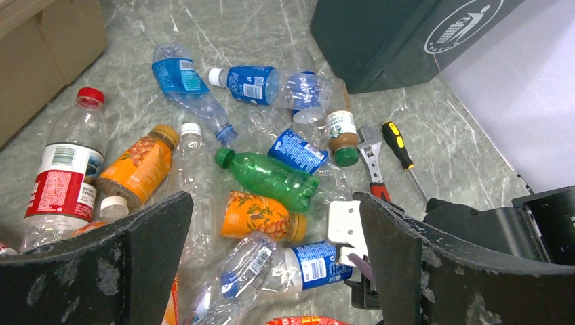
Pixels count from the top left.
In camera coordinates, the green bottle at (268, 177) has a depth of 42.3 centimetres.
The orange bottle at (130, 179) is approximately 5.8 centimetres in width.
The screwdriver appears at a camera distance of 56.8 centimetres.
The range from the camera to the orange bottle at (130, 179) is 35.4 centimetres.
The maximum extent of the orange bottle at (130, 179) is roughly 11.8 centimetres.
